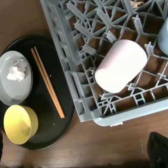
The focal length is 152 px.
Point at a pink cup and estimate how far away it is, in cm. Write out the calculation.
Pixel: (120, 65)
Endpoints: (99, 85), (139, 45)
Apparent span = √((139 − 99)² + (85 − 45)²) = 57 px
Real span ≈ 10.4 cm
Depth = focal length × real span ÷ apparent span = 152 × 10.4 ÷ 57 = 27.7 cm
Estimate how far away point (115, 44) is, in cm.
29.2
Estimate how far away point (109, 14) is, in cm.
36.5
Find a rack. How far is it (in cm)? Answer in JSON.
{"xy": [80, 88], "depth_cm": 33.7}
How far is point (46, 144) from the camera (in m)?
0.455
